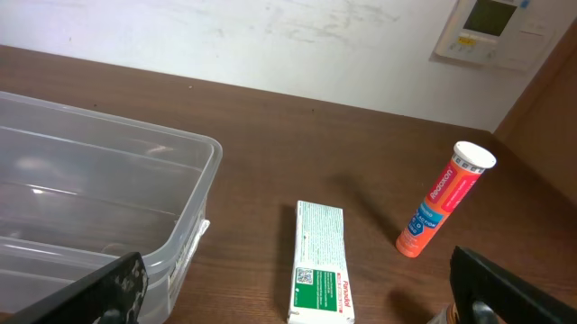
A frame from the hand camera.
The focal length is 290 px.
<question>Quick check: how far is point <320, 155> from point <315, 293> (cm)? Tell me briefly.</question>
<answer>I'd say 25.1 centimetres.</answer>
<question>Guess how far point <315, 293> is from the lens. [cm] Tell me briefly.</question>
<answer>Close to 23.2 centimetres.</answer>
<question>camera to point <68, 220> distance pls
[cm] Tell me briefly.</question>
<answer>Roughly 26.9 centimetres from the viewpoint.</answer>
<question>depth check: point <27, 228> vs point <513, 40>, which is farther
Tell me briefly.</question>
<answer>Point <513, 40> sits farther back.</answer>
